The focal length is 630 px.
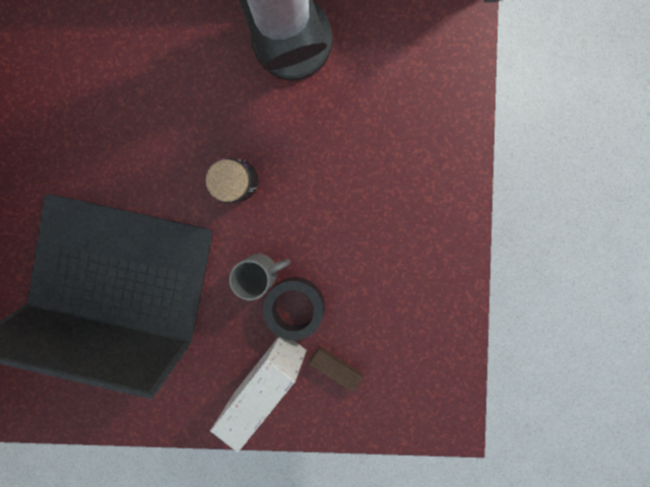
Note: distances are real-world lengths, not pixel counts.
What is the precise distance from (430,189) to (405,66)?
22.5 cm

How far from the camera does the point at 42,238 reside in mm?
1202

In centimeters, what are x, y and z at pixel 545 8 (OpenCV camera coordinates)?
(69.0, -73.5, 197.9)

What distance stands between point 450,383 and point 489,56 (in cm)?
60.1

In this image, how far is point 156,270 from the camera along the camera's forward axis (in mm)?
1192

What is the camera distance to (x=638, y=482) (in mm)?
2110

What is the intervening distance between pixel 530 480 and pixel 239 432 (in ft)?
4.821

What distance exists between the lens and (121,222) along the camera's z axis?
1.188 metres

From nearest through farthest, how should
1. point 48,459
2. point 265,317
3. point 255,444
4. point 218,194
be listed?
point 218,194 → point 265,317 → point 255,444 → point 48,459

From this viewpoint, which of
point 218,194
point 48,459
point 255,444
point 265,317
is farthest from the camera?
point 48,459

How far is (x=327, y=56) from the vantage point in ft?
3.673

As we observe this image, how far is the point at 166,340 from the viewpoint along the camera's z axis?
1.184m

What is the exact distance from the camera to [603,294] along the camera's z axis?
2.056 metres

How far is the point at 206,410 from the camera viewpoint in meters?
1.227

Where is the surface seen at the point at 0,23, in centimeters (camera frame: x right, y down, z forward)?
(-60.3, -40.9, 117.7)

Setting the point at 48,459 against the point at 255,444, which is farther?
the point at 48,459

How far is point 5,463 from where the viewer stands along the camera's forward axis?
225.7 centimetres

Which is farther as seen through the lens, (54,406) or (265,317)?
(54,406)

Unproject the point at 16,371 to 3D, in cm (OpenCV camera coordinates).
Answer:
(-60.6, 25.3, 124.5)

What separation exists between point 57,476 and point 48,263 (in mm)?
1375

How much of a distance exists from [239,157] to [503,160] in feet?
3.724

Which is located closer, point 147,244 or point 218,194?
point 218,194

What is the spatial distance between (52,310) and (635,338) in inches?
69.41
